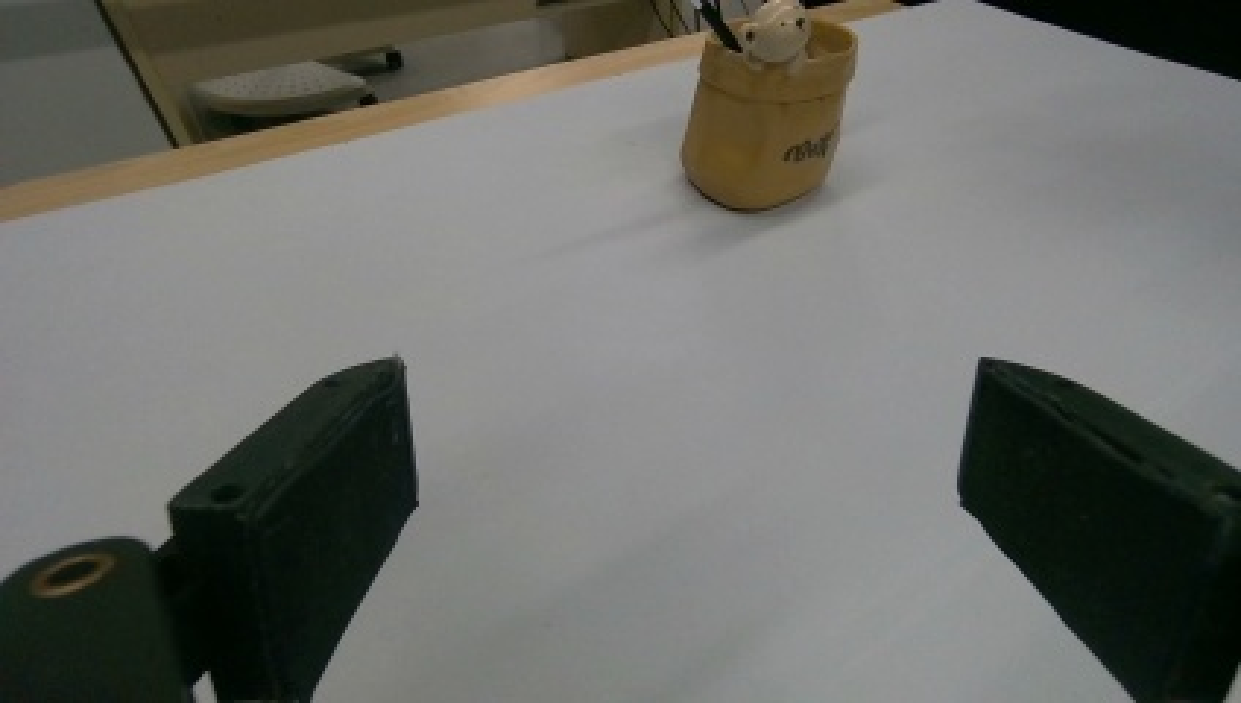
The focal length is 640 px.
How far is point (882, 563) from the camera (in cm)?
19.7
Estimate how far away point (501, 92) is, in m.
0.498
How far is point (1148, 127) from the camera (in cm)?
41.8
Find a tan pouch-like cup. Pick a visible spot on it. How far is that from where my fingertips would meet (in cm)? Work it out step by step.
Where the fingertips would meet: at (675, 393), depth: about 11.4 cm
Tan pouch-like cup: at (759, 142), depth: about 31.3 cm
Forward = object depth - fingertip depth = 31.3 - 11.4 = 19.9 cm
Right of the fingertips: about 5.8 cm
Down from the fingertips: about -11.1 cm
Distance = sqrt(forward^2 + right^2 + down^2) = sqrt(19.9^2 + 5.8^2 + (-11.1)^2) = 23.5 cm
